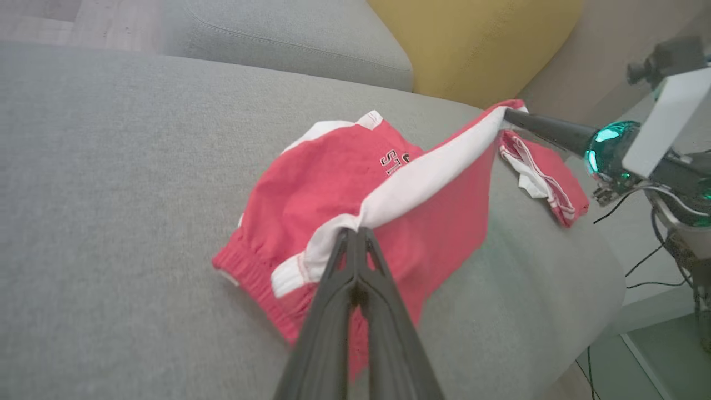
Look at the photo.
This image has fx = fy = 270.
(1) Distance of the spot at (64, 139) from the lens, in cm? Tell me briefly.
Solution: Maybe 19.5 cm.
(2) How far is the spot at (103, 182) from the spot at (371, 147), in cm? Tell me briefly.
Solution: About 22.6 cm, straight-line.
(3) Estimate the real-world distance between the spot at (541, 154) and the spot at (157, 65). Give it in cm. Tell me briefly.
Solution: approx 58.8 cm
(4) The spot at (157, 65) closer than the spot at (103, 182)? Yes or no?
Solution: no
(5) How far away does the spot at (371, 147) sit from the point where this was shot, in cm? Tell me briefly.
Solution: Roughly 28.7 cm.
